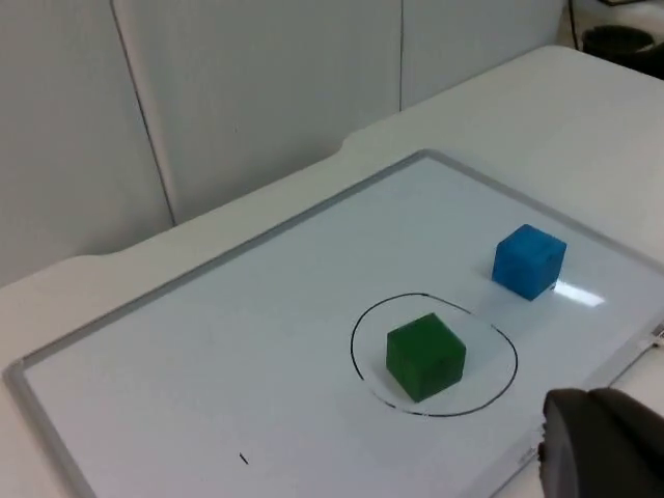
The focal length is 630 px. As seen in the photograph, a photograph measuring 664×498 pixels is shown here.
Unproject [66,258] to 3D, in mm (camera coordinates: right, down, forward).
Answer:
(-313, -2, 747)

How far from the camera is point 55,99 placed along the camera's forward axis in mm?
639

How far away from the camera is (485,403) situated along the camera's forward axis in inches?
21.80

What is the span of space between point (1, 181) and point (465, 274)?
48.6 cm

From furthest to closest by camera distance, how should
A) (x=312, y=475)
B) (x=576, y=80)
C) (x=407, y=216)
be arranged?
(x=576, y=80) → (x=407, y=216) → (x=312, y=475)

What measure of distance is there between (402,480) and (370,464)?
0.028m

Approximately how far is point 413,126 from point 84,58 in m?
0.482

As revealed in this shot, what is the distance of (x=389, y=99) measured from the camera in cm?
95.7

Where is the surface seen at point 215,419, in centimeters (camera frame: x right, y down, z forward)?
(-10.4, 13.8, 55.2)

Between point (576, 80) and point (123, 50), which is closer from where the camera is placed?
point (123, 50)

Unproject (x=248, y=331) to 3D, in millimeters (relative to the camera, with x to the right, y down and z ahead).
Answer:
(-86, 70, 631)

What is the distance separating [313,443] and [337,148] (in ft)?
1.702

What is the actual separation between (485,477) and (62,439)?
35.1 cm

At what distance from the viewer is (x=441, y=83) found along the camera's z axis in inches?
39.90

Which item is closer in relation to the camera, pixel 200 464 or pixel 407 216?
pixel 200 464

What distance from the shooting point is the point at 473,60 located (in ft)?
3.395

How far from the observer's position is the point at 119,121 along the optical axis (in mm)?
696

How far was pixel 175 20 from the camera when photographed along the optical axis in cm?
67.2

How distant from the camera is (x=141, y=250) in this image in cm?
74.3

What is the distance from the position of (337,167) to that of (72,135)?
1.119 feet

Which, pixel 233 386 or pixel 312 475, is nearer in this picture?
pixel 312 475

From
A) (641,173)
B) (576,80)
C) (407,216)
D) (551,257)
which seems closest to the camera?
(551,257)

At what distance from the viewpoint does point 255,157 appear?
33.45 inches
